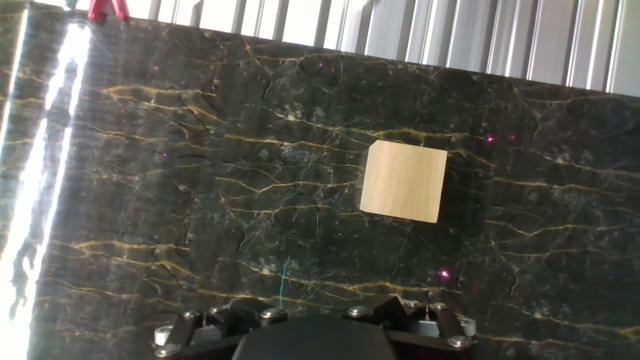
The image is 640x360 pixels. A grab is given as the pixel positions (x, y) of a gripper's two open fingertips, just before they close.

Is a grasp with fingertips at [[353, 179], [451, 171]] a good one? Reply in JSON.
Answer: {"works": true}

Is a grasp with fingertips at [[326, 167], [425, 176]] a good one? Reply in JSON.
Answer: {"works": false, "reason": "finger_hits_object"}

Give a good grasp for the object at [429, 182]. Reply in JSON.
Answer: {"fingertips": [[356, 176], [444, 189]]}

